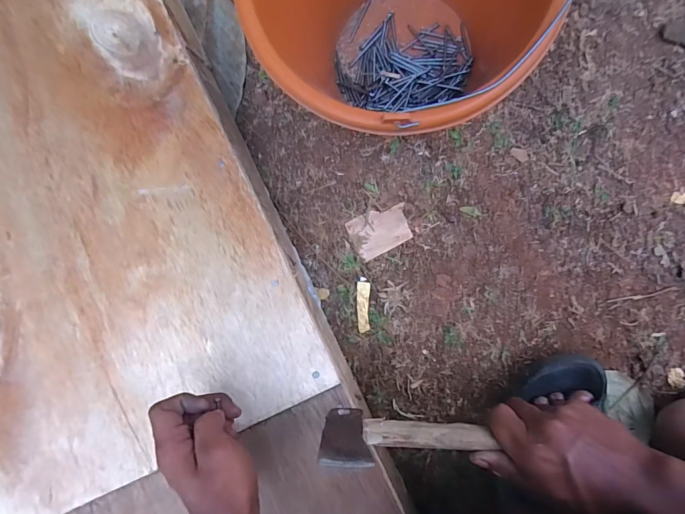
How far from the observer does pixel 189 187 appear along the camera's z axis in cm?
42.3

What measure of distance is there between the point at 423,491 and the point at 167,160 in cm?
46.4

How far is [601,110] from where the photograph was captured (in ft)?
1.344

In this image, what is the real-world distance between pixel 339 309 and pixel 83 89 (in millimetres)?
361

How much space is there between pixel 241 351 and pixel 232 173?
0.602 ft

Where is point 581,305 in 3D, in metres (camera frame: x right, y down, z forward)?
(0.266, 0.054, 0.411)

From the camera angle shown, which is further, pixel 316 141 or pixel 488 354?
pixel 316 141

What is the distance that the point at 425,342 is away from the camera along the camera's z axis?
44.6 cm

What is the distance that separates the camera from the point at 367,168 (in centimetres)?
46.0

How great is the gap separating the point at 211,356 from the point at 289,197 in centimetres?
19.7

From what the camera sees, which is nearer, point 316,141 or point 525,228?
point 525,228

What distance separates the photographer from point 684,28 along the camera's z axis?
39.8cm

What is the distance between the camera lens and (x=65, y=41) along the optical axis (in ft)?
1.465

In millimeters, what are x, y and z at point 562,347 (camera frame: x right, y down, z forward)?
(245, 101, 413)

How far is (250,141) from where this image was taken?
48.3 cm

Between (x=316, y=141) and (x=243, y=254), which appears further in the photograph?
(x=316, y=141)

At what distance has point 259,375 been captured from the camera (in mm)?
409

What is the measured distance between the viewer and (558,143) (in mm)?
418

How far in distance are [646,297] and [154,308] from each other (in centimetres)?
53.0

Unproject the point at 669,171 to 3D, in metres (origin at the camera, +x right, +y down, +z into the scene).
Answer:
(0.361, -0.094, 0.399)

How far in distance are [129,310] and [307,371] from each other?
199mm
